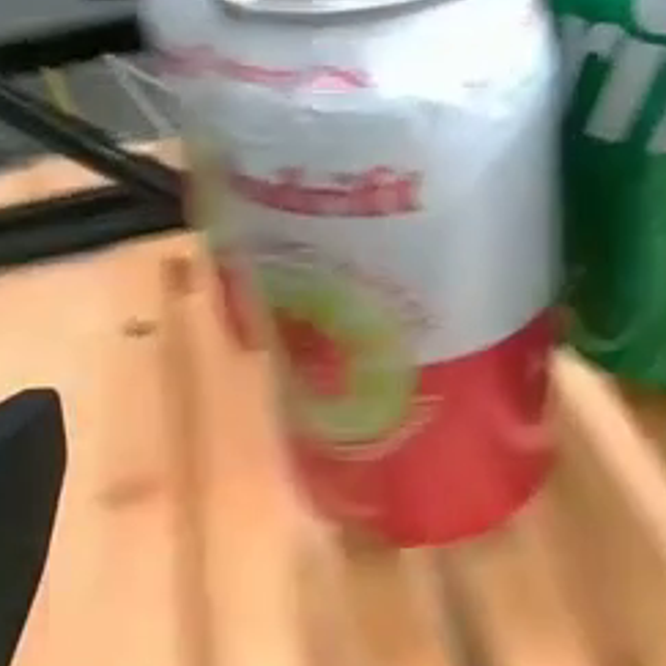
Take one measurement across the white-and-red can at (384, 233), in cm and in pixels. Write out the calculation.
Real size ≈ 6.0 cm
Endpoints: (237, 251), (555, 213)
Size in the image = √((555 − 237)² + (251 − 213)²) = 320 px
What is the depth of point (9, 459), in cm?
8.9
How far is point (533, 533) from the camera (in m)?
0.201
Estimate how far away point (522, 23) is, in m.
0.149
